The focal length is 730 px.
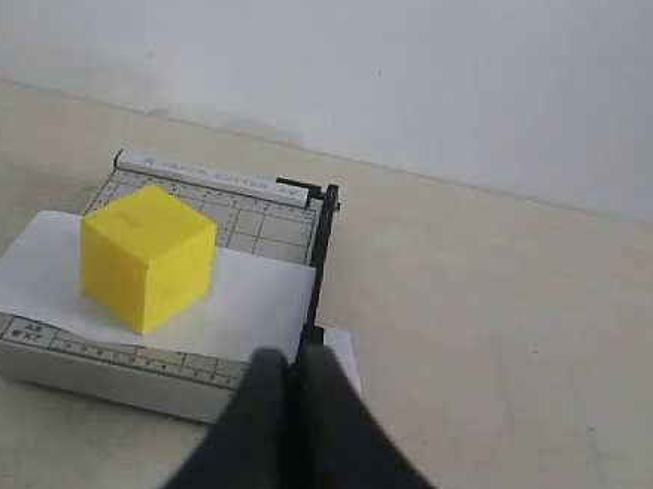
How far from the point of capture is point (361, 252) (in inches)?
25.13

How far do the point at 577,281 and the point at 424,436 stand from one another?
242mm

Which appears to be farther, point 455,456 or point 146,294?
point 455,456

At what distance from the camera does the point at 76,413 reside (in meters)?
0.46

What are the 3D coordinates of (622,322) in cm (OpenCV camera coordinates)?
(24.2, 6.3, 62.6)

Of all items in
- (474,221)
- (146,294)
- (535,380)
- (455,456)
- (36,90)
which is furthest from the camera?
(36,90)

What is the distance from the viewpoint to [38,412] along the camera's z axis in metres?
0.46

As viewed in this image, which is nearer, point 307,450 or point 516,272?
point 307,450

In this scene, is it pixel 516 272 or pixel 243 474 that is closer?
pixel 243 474

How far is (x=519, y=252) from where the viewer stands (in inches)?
26.71

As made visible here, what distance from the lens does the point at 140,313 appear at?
18.08 inches

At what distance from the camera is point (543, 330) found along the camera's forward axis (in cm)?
60.2

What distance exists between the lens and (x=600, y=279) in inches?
26.25

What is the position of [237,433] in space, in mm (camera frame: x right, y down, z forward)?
(-11, 23, 90)

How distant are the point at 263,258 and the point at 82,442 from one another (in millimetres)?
178

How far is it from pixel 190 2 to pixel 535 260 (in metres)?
0.40

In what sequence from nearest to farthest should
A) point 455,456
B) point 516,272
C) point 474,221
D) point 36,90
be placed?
point 455,456
point 516,272
point 474,221
point 36,90

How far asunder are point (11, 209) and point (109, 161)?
0.11 meters

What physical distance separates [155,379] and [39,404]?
0.08 m

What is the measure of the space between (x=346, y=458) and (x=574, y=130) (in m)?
0.67

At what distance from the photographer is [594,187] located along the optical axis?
0.73 m

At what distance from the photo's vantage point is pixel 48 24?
2.333 feet

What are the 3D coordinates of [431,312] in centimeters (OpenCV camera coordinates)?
(8.3, 5.3, 59.4)
